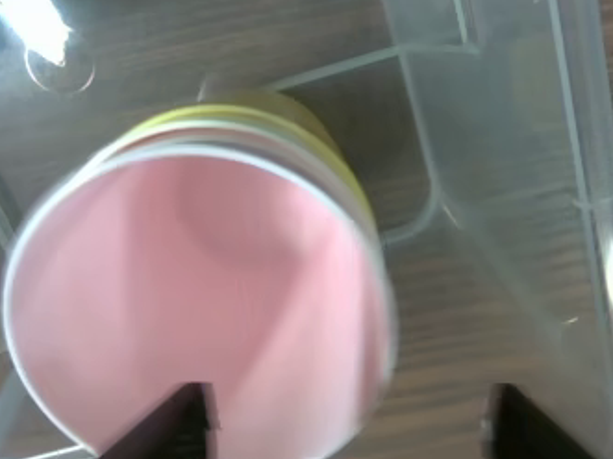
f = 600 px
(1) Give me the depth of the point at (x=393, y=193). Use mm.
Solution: Around 242 mm.
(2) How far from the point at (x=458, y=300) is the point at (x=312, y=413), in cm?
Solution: Around 14.5 cm.
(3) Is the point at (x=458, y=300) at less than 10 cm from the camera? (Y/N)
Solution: N.
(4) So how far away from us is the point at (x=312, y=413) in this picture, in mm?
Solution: Around 130 mm.
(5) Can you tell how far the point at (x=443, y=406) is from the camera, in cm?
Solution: Around 28.1 cm.
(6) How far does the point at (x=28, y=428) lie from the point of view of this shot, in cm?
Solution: Around 28.9 cm.
